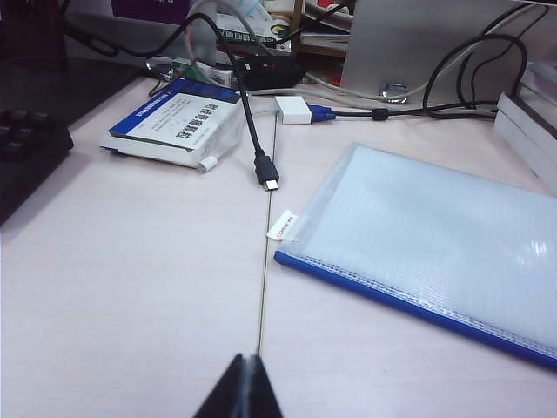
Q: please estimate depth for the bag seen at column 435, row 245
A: ~346 millimetres.
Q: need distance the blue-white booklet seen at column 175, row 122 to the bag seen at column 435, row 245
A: ~295 millimetres.
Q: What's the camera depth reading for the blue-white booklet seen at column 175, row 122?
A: ~433 millimetres.
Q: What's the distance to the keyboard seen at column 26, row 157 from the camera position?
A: ~332 millimetres.
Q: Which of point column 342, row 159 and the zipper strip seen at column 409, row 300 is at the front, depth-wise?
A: The zipper strip seen at column 409, row 300.
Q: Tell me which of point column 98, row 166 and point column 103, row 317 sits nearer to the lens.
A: Point column 103, row 317.
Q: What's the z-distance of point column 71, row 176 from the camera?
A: ~366 millimetres.
